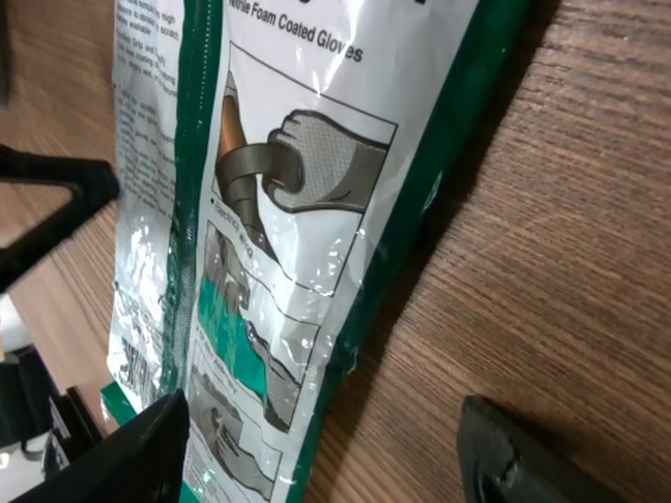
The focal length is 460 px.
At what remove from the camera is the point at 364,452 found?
0.124 meters

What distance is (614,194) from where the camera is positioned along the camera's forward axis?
0.225 feet

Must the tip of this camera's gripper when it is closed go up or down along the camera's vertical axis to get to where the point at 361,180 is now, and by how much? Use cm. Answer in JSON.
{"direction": "up", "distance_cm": 4.7}

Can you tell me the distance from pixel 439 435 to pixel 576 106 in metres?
0.074

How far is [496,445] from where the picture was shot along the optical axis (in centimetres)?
7.6

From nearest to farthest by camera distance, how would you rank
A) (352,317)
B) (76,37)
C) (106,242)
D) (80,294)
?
(352,317), (76,37), (106,242), (80,294)

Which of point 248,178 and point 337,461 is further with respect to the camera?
point 337,461

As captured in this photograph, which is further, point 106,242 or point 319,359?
point 106,242

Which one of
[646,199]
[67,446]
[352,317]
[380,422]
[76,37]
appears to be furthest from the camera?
[67,446]

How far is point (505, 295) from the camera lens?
84mm

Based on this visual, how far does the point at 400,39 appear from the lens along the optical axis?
0.220 ft

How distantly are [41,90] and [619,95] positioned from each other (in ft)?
0.965

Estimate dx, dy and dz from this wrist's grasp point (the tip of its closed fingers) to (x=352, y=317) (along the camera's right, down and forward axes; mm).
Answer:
(6, -21, 0)

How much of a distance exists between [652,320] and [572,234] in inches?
0.67

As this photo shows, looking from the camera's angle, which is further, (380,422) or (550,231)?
(380,422)

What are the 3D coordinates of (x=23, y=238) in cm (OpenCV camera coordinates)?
(-11.1, -0.5, 15.7)

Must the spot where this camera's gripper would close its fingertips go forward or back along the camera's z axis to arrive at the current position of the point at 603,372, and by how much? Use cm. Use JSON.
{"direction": "back", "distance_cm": 1.9}

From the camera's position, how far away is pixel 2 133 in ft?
1.177

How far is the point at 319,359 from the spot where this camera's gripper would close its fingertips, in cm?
1.3

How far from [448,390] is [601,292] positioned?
0.039 metres

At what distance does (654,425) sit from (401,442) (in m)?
0.056

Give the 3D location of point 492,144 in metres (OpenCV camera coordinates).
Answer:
(0.027, -0.019, 0.079)

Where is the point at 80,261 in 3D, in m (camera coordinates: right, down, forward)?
(-0.161, 0.007, 0.280)

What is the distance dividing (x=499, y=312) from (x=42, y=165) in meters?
0.160

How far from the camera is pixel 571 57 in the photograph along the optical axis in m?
0.068

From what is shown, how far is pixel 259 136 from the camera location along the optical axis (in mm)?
93

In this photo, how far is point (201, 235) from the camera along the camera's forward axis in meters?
0.128
